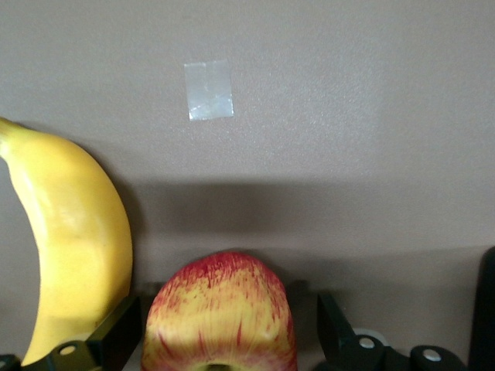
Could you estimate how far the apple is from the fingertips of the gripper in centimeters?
Around 5.5 centimetres.
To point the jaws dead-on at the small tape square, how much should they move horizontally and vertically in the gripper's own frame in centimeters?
Left by 1.1 centimetres and up by 11.4 centimetres.
